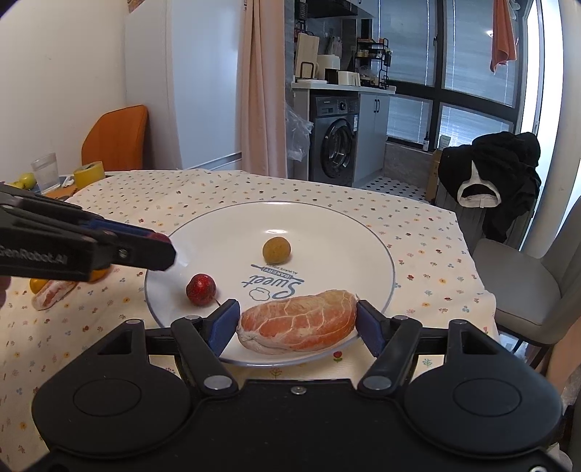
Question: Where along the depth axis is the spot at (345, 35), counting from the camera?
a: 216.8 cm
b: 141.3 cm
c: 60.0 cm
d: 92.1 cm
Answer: a

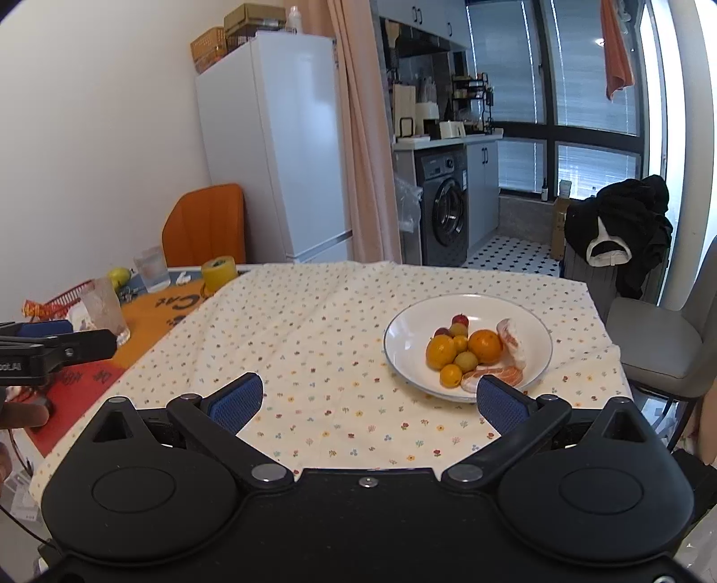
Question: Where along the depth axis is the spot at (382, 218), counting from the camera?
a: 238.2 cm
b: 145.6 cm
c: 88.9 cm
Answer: b

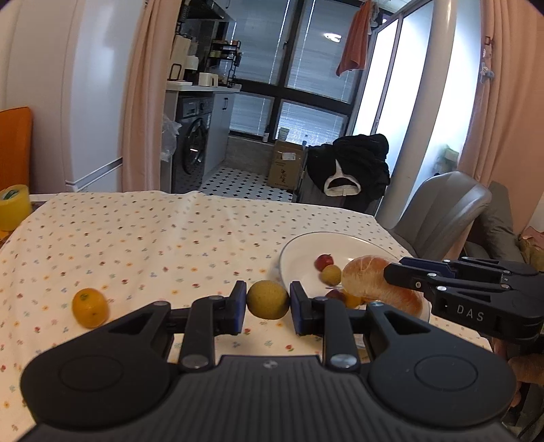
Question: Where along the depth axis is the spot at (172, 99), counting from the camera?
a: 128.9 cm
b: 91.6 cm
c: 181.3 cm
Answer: a

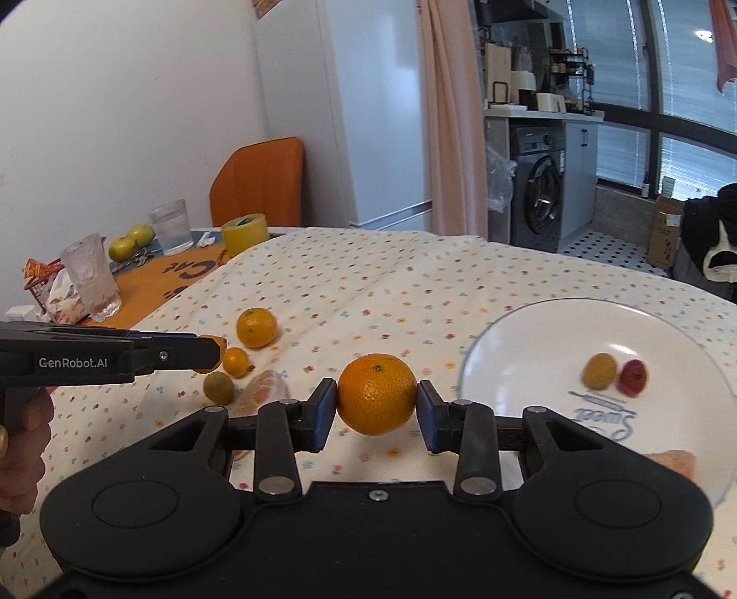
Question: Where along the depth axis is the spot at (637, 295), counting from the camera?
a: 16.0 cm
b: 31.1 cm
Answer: b

